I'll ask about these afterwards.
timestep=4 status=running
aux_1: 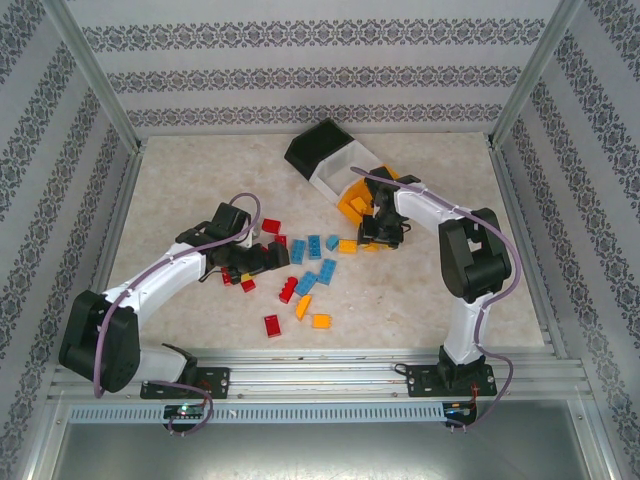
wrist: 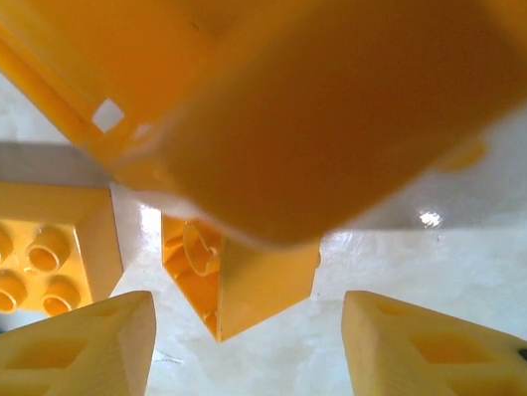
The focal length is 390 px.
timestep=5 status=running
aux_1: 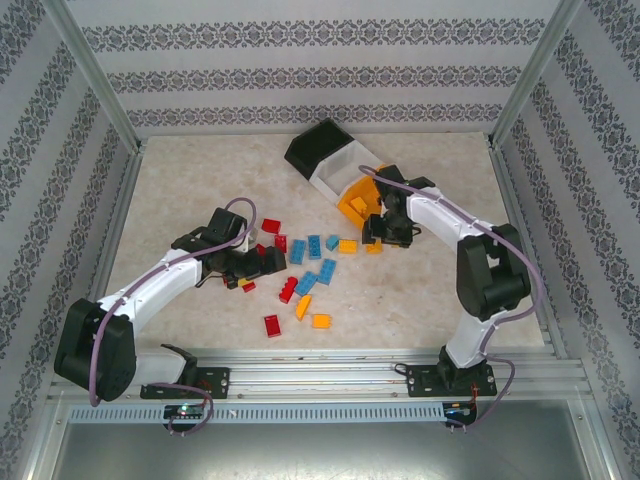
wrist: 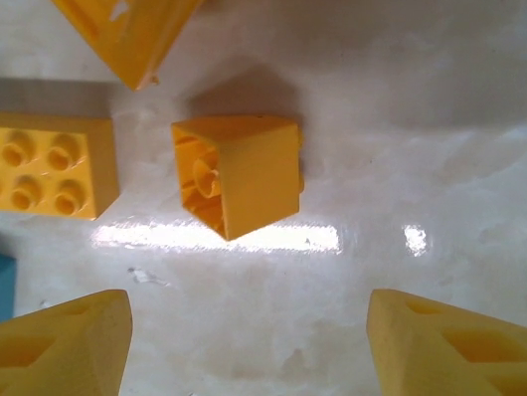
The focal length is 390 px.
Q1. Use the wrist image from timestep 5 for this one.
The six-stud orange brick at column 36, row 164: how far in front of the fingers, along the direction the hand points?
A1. Estimated 5 cm.

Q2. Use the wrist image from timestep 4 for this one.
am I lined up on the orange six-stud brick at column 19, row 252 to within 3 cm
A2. no

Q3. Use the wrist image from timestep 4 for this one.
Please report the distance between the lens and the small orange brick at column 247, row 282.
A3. It's about 8 cm away.

